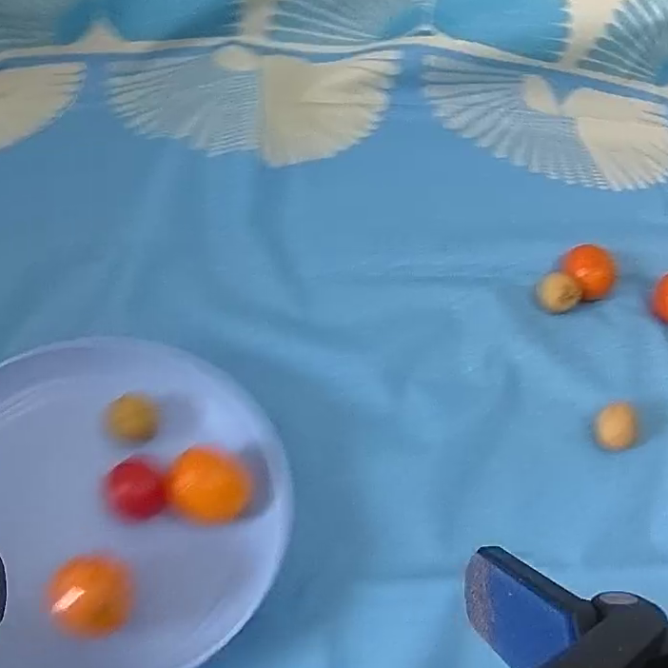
In reality, the red tomato near (135,485) is 0.03 metres wide.
The plate near (9,464) sits 0.36 metres from the camera.
